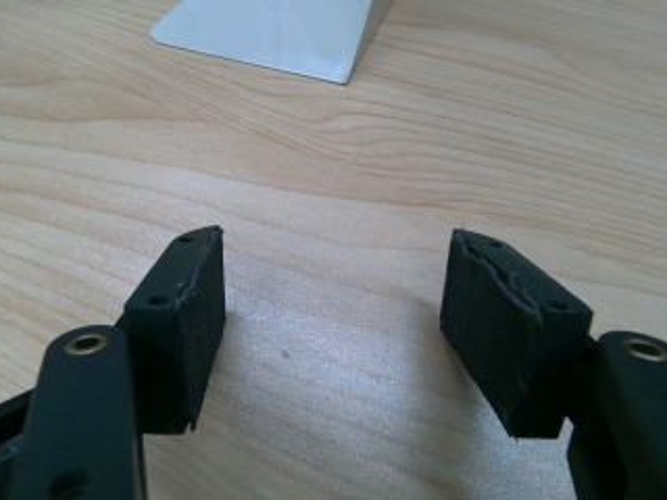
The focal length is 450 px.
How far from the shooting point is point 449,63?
0.174 meters

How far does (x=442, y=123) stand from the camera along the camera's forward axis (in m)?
0.153

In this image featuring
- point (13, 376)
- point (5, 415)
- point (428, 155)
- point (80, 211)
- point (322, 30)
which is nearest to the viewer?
point (5, 415)

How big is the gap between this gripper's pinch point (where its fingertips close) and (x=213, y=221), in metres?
0.037

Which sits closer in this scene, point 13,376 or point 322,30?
point 13,376

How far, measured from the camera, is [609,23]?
19.9cm

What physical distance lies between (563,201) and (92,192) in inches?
5.35

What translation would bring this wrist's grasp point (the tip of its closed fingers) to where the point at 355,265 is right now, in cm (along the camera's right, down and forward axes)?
(0.6, -0.2, 0.5)

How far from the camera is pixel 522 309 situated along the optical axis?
68 millimetres

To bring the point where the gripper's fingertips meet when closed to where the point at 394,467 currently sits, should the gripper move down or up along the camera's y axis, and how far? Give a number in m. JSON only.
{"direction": "down", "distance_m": 0.036}

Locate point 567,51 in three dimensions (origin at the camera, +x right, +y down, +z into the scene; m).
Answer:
(0.091, -0.078, 0.184)

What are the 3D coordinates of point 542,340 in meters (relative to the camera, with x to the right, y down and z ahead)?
(0.029, 0.012, 0.065)

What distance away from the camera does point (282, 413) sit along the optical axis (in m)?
0.094

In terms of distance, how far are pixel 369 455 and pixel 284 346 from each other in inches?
1.14

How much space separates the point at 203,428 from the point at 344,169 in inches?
3.23

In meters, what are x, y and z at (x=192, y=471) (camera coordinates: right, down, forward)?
(-0.028, 0.043, 0.086)

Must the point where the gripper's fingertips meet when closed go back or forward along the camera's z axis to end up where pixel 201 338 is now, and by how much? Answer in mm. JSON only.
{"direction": "back", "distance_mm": 36}

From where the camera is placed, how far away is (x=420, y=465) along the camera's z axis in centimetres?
9.1

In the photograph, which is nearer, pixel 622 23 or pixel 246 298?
pixel 246 298

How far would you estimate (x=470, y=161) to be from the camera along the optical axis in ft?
0.469

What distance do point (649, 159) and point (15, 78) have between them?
0.216m

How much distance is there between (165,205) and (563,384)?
4.08 inches

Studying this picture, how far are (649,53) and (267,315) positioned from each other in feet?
0.607

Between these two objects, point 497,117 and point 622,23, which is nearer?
point 497,117

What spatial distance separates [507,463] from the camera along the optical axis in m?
0.093

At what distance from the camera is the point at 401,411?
9.7 cm

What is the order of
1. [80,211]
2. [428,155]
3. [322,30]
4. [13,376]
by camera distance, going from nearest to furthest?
[13,376] < [80,211] < [428,155] < [322,30]
